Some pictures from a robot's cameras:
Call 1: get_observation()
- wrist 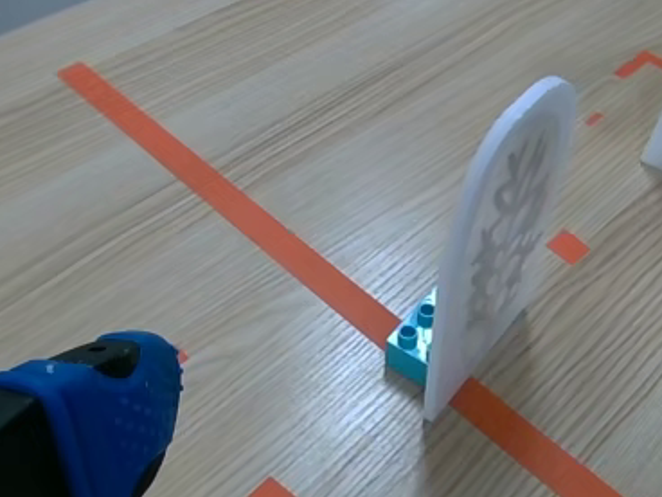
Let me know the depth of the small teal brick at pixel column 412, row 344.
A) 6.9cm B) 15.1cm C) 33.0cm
C)
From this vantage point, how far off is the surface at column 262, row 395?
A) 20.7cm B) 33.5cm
B)
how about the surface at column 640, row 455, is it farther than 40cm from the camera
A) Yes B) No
B)
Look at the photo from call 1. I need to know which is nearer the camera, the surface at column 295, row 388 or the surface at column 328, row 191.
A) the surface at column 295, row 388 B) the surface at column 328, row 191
A)
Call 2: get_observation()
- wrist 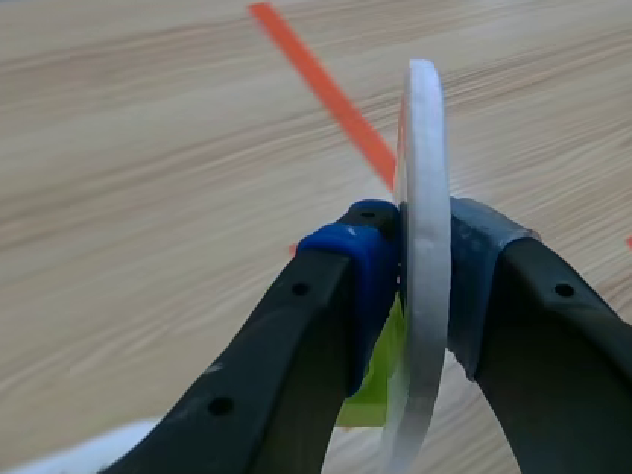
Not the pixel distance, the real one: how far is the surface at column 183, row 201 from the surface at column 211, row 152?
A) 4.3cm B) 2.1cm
A)
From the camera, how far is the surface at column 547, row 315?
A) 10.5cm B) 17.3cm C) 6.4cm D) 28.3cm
A)
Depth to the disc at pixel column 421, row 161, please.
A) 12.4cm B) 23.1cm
A)
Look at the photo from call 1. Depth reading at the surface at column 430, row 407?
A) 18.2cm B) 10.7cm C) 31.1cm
C)
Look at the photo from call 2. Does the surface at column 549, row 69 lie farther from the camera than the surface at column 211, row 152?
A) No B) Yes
B)
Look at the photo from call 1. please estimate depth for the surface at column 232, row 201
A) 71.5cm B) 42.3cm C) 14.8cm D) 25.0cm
B)
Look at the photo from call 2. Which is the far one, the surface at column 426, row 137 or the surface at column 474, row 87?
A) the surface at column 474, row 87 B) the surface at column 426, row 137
A)
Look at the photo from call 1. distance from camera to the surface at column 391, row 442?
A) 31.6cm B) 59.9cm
A)
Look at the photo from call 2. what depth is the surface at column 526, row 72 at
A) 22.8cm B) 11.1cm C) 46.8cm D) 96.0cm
C)
